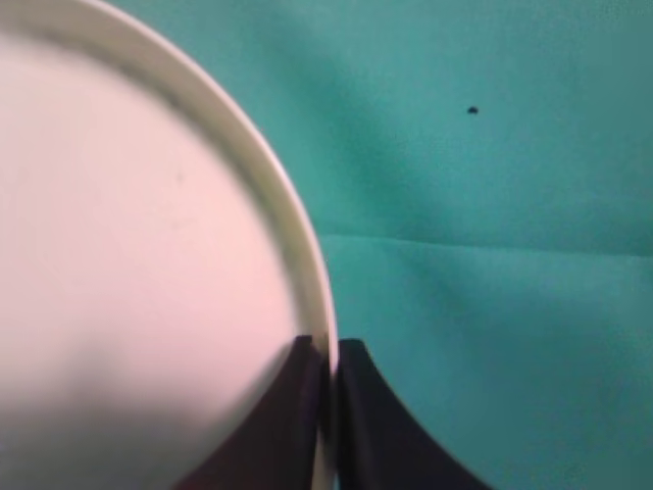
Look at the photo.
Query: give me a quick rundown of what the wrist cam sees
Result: A pale, round plate with a raised rim fills much of the left side, lying on a teal cloth with a crease across it. Two dark gripper fingers come in from the bottom, one on each side of the plate's rim. There's also a small dark speck on the cloth at the upper right.
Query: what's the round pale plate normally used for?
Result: It's normally used for holding or serving food.
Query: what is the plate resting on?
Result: On a teal cloth.
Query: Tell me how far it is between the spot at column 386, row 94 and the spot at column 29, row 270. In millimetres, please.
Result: Roughly 126 mm in a straight line.
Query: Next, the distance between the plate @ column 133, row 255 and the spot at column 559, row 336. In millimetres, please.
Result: It comes to 180 mm.
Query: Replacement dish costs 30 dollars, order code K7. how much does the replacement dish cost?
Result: The replacement dish costs 30 dollars.
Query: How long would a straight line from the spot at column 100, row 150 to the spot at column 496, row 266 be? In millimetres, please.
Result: 154 mm
